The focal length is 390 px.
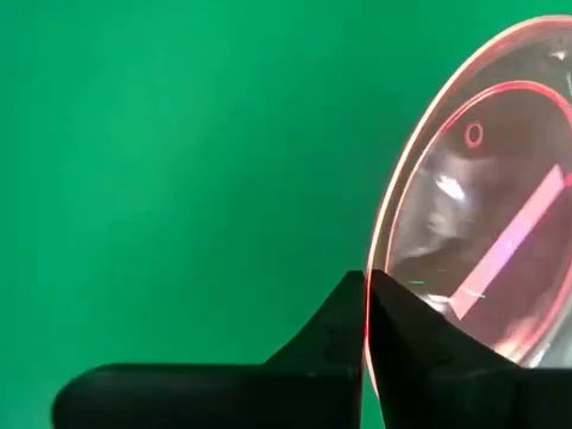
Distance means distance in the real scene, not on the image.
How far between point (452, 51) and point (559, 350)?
14.0cm

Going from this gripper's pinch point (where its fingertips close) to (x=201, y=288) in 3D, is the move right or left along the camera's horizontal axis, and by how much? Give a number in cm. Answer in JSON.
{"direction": "left", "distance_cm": 5.1}

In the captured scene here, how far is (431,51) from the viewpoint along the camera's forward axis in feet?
0.484

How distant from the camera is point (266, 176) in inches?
5.53

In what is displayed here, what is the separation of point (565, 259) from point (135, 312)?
0.173 metres

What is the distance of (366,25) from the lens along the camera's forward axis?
0.469 feet

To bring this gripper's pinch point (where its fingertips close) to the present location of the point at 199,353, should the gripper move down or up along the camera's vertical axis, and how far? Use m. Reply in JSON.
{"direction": "down", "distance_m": 0.030}

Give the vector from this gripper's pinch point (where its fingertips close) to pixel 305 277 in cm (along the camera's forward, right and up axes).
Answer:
(3.8, -1.4, -0.3)

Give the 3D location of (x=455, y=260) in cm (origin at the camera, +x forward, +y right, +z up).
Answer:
(13.9, 6.4, -1.7)

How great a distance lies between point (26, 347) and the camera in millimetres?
133

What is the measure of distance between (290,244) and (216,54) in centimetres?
7.1

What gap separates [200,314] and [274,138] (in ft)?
0.223

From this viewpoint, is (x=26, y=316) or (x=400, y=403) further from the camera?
(x=26, y=316)

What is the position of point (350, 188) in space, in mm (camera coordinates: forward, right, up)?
(146, 25, 10)

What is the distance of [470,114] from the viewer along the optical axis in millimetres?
131

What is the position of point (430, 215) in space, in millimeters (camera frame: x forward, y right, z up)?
(135, 53, 0)

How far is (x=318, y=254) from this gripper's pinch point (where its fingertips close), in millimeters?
39

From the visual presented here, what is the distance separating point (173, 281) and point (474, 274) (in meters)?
0.112

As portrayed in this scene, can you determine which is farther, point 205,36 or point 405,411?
point 205,36

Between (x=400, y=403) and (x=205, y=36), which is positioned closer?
(x=400, y=403)

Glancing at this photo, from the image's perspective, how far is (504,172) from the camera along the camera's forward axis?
139 mm

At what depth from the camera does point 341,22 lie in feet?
0.464

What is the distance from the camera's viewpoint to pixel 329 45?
0.464 feet

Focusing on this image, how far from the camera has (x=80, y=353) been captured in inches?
5.32
